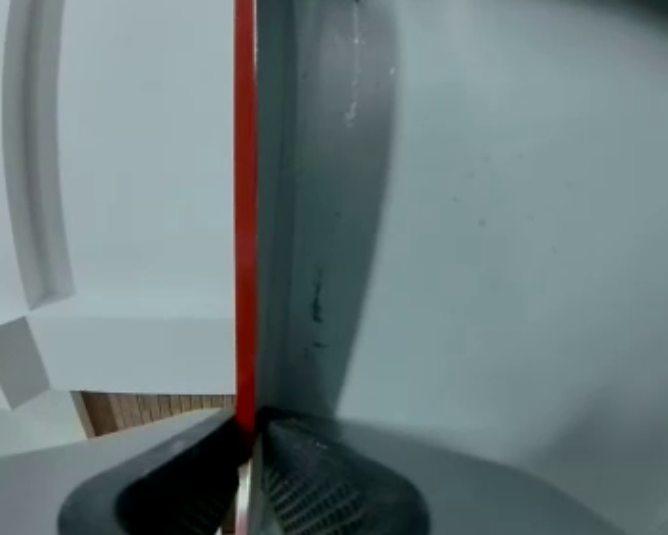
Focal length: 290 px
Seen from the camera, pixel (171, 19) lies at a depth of 748 millimetres.
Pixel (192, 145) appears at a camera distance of 938 millimetres.
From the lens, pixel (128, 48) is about 719 millimetres away.
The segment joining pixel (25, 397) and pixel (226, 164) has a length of 1352 millimetres.
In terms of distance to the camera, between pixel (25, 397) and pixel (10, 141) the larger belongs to pixel (25, 397).
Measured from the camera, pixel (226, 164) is 1013 millimetres away.
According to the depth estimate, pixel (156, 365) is 985 millimetres from the camera.
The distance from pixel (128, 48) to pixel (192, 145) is 461 millimetres.
